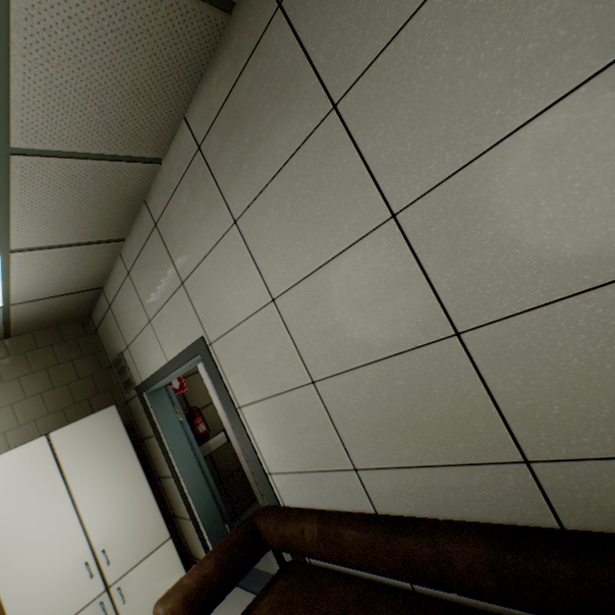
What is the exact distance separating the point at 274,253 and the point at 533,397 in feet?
4.02

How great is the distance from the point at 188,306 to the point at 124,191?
2.94ft

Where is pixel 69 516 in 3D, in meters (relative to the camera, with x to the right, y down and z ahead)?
(-2.14, 1.88, 2.98)

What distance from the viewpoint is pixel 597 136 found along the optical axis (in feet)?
2.65

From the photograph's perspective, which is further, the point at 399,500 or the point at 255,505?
the point at 255,505

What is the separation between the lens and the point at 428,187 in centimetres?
110

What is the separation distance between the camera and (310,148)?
1.36 m

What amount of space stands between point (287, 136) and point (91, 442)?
3459mm

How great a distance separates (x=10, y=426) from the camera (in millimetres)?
3392

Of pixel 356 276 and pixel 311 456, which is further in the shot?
pixel 311 456

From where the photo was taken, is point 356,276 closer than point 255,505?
Yes

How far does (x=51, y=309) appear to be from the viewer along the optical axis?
3.40 metres

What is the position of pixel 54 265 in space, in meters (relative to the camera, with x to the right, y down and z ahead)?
(-2.08, -0.35, 2.66)

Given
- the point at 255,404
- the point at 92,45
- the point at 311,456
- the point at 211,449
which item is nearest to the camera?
the point at 92,45

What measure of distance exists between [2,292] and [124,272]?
922 millimetres

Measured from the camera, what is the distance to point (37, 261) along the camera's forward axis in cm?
250

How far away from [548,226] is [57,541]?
13.5 ft

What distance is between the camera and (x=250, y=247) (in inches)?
69.9

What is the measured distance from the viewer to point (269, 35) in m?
1.35

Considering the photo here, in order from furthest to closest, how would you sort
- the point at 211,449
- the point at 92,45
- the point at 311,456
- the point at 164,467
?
the point at 211,449
the point at 164,467
the point at 311,456
the point at 92,45

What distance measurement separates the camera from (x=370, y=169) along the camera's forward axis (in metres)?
1.22

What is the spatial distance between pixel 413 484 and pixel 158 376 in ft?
8.19

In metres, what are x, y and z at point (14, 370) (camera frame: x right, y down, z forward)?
(-3.19, 0.68, 3.57)
